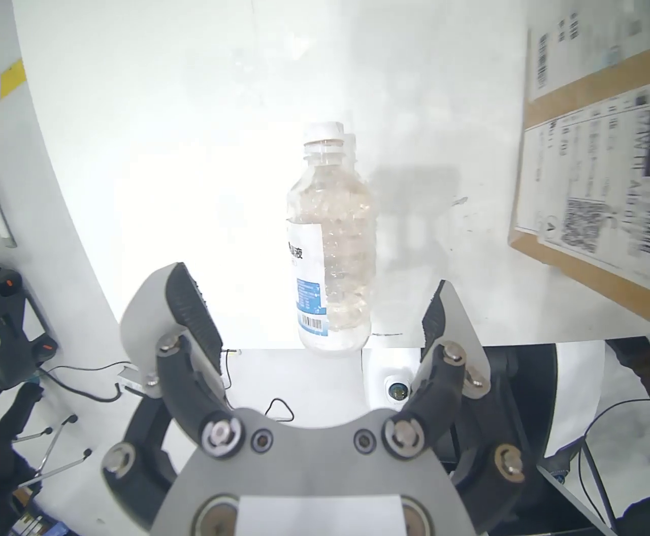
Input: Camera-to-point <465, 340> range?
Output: ~3.6 inches
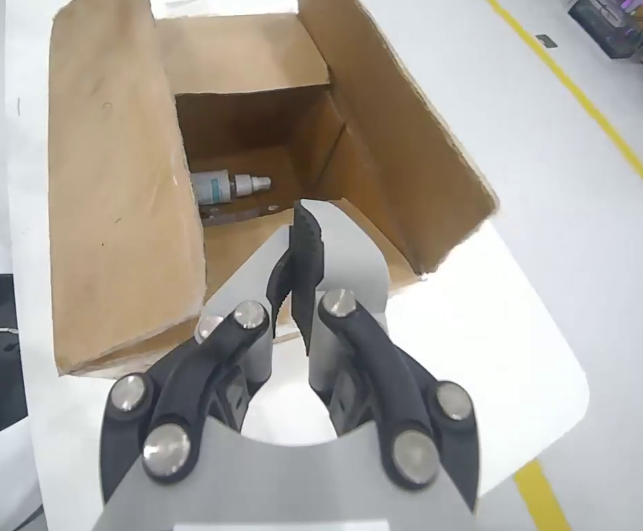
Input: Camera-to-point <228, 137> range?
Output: ~14.9 inches
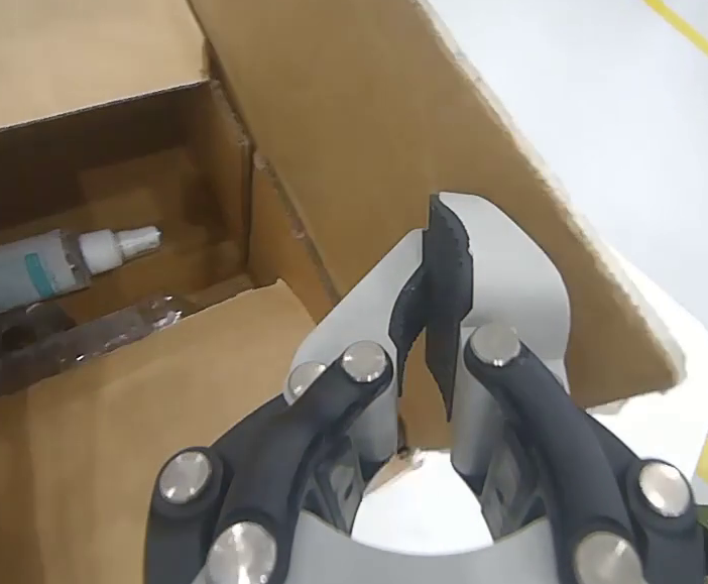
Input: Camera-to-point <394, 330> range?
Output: ~4.0 inches
